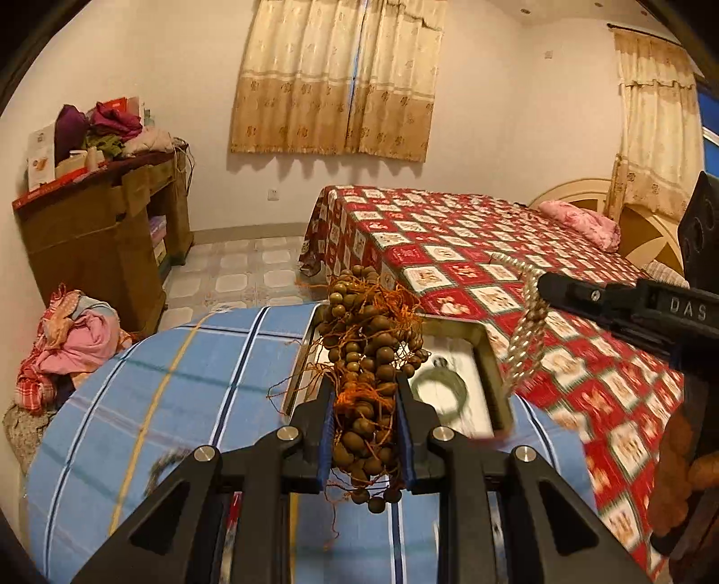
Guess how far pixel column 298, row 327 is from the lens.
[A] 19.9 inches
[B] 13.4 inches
[B] 13.4 inches
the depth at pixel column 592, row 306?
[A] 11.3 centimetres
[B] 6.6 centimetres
[A] 11.3 centimetres
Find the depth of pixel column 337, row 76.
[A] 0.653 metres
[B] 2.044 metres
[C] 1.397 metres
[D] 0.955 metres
[C] 1.397 metres
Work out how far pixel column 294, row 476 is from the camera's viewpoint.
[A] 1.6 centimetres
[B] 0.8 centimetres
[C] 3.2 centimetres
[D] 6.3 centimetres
[D] 6.3 centimetres
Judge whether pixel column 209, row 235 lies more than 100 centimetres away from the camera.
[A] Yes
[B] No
[A] Yes
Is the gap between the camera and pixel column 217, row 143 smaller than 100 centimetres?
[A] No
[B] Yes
[A] No
